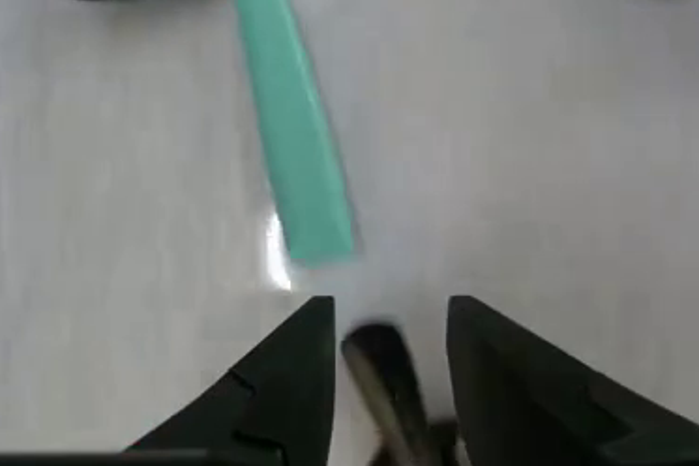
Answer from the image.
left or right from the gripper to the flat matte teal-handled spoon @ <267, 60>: left
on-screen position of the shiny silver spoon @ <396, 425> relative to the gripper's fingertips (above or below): below
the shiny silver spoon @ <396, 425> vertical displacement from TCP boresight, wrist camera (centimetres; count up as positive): -5.0
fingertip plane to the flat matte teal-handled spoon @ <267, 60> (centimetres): 8.5
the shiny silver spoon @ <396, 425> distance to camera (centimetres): 16.2
